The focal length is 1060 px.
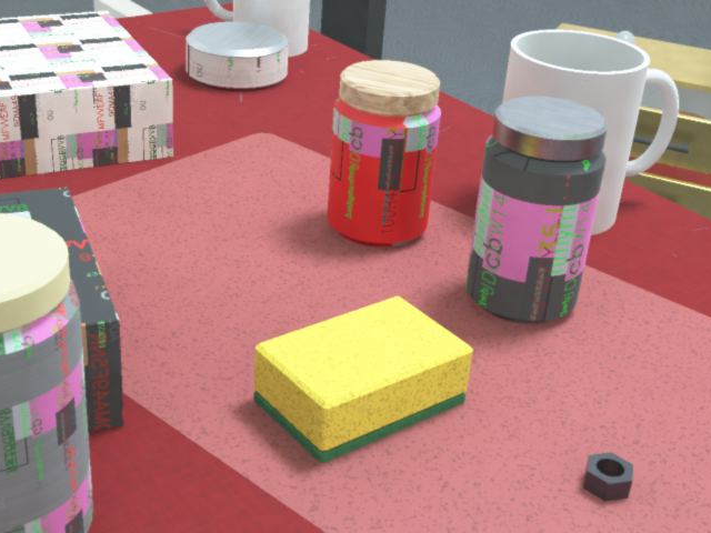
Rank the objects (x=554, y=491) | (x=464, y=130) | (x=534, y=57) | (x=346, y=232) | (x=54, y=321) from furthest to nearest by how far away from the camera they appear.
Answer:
(x=464, y=130) > (x=534, y=57) > (x=346, y=232) > (x=554, y=491) > (x=54, y=321)

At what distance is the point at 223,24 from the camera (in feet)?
2.96

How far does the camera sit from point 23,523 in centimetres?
37.8

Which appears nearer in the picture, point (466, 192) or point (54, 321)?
point (54, 321)

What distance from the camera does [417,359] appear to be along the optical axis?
0.49 m

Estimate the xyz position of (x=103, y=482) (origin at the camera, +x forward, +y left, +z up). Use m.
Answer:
(0.447, 0.107, -0.091)

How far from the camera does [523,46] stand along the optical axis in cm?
68.6

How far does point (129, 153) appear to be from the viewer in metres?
0.73

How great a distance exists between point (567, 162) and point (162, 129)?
310mm

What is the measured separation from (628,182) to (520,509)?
36.9 cm

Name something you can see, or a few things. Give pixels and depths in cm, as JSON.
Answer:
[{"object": "nut", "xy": [608, 476], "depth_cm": 45.9}, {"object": "can", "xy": [237, 56], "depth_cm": 84.6}, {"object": "sponge", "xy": [360, 376], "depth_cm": 47.1}]

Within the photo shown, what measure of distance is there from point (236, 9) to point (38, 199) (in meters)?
0.45

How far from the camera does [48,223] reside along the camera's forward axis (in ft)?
1.71

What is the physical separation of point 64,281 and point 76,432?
60mm

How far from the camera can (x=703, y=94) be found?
201.5cm

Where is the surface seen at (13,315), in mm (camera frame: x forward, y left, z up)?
(341, 111, -16)

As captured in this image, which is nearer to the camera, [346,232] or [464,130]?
[346,232]

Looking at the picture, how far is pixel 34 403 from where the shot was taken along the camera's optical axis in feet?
1.18
